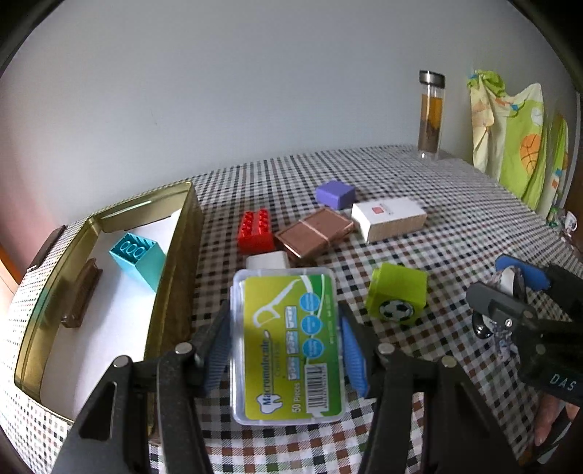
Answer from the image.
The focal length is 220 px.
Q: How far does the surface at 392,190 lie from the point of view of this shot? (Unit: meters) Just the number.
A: 0.294
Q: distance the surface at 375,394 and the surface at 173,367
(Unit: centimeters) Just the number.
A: 7.2
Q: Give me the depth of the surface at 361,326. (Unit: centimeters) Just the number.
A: 9.1
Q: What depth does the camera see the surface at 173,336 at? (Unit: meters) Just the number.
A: 0.129
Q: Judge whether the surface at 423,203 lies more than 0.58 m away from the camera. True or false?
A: false
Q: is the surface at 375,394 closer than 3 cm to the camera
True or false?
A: false
